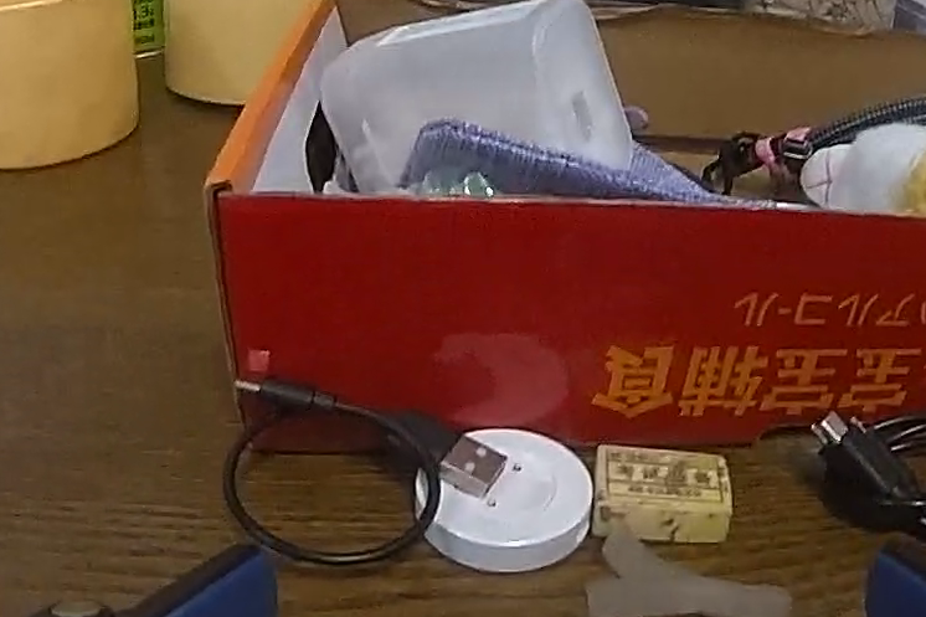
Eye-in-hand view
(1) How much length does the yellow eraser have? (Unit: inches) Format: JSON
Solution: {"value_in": 1.2}
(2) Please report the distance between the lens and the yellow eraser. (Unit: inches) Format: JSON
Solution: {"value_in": 8.1}
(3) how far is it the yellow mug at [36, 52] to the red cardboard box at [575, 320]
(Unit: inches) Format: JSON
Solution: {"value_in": 11.5}
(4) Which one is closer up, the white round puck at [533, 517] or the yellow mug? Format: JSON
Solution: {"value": "white round puck"}
